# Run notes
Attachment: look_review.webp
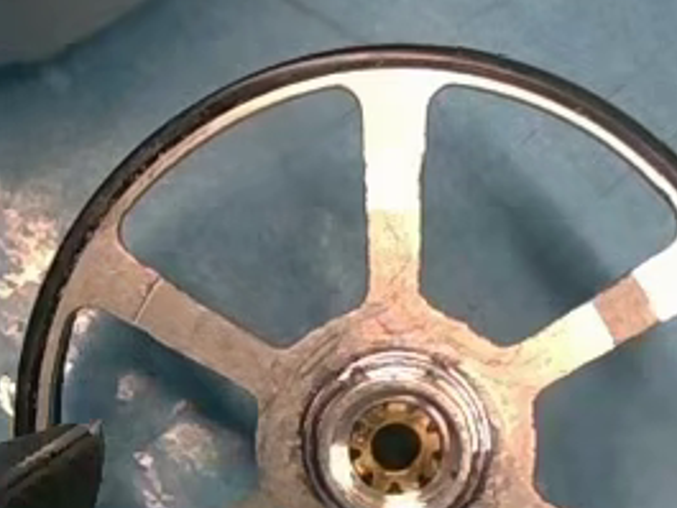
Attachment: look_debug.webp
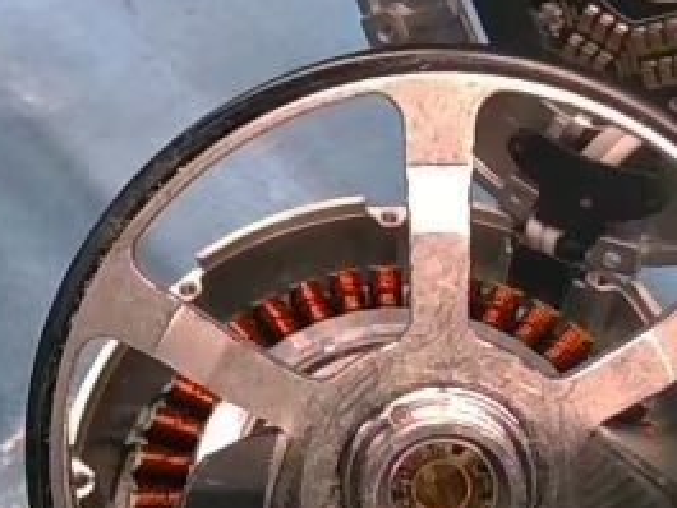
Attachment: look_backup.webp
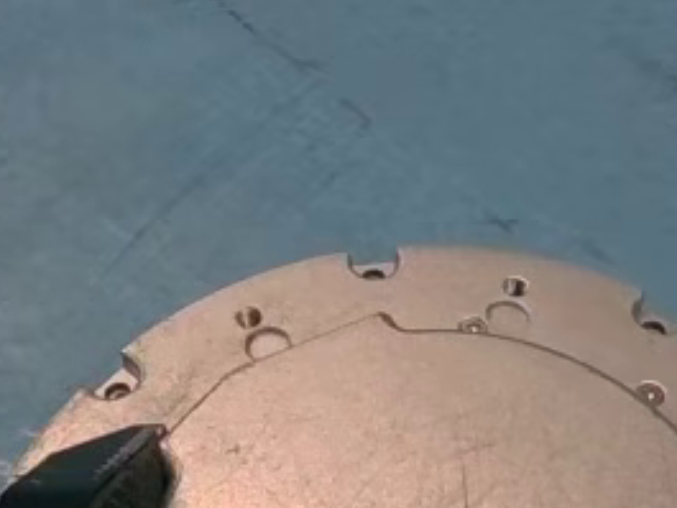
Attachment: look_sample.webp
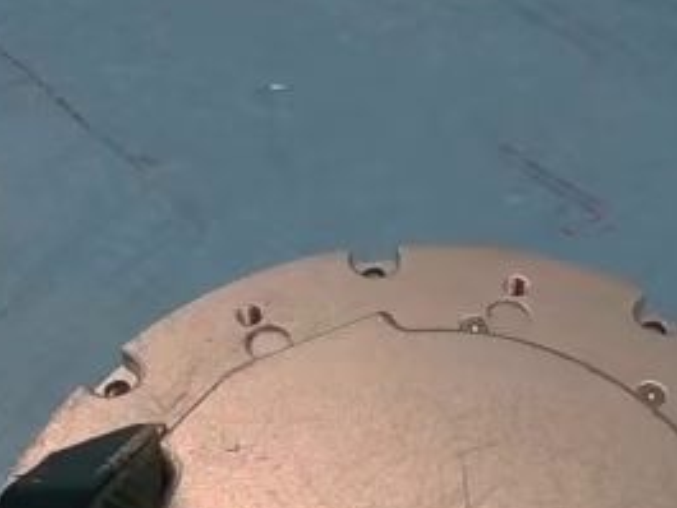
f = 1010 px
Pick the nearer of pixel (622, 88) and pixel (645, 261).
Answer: Looks like pixel (645, 261).
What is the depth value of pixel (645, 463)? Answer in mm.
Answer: Close to 97 millimeters.
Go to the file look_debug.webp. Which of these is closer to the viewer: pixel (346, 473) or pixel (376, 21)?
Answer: Pixel (346, 473).
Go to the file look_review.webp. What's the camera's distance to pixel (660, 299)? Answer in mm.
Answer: Looks like 105 millimeters.
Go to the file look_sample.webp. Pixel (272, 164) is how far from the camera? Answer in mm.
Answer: Around 190 millimeters.
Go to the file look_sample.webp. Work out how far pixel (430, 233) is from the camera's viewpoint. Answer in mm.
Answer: Roughly 181 millimeters from the viewpoint.
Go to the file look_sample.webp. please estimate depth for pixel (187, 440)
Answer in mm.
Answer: Roughly 101 millimeters.
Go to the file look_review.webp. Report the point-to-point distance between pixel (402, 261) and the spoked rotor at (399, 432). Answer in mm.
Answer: I get 18 millimeters.
